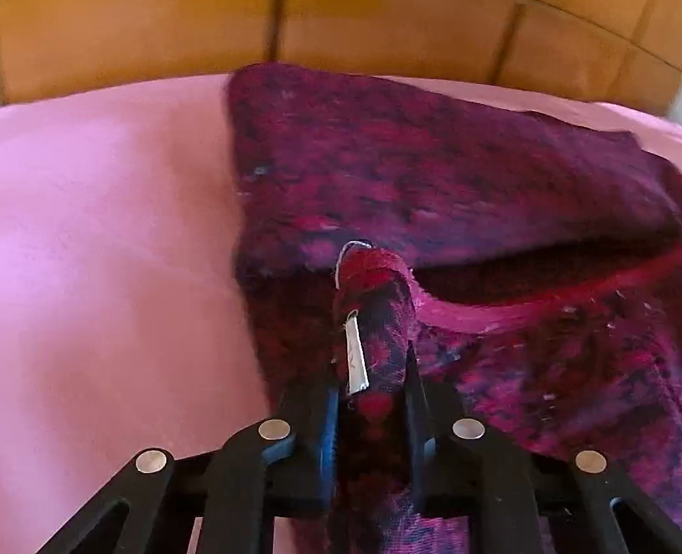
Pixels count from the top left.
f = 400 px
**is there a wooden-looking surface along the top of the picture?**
yes, there's a brown wooden-looking surface along the top.

**In the actual world, point (77, 145) is how far from the pink bed sheet at (46, 276), in inches?**
6 in.

**What depth would a depth sensor at the camera report for point (173, 389), in inches?**
7 in.

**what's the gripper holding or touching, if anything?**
a dark red and purple patterned garment

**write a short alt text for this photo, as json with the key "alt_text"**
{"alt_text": "a black two-fingered gripper at a dark red and purple patterned garment on a pink surface"}

